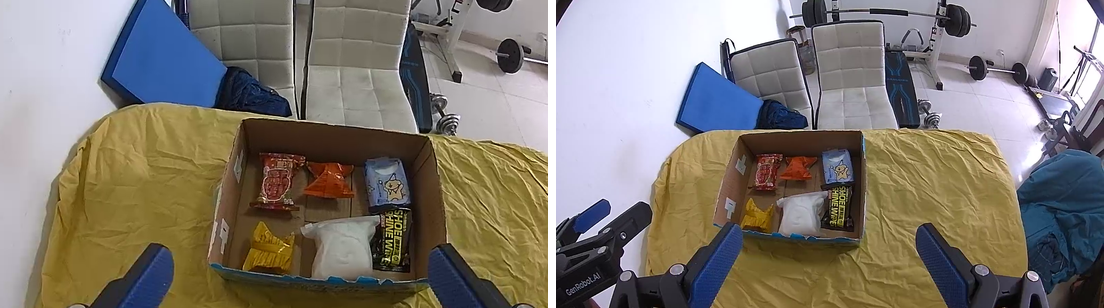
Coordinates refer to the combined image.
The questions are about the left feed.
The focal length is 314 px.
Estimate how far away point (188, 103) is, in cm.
85.4
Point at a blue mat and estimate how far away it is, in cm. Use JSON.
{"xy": [153, 58], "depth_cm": 70.4}
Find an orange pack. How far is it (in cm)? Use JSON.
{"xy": [328, 179], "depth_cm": 51.1}
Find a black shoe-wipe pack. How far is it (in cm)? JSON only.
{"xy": [392, 238], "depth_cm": 47.9}
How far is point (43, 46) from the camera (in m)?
0.395
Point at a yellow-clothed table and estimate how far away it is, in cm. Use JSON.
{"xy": [134, 195], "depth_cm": 51.4}
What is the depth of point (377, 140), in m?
0.519
